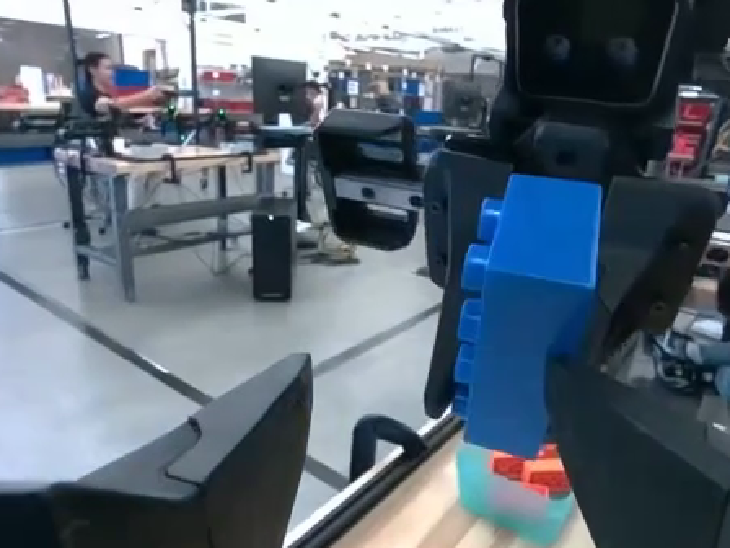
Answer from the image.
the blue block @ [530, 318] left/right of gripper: right
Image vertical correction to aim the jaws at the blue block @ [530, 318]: up
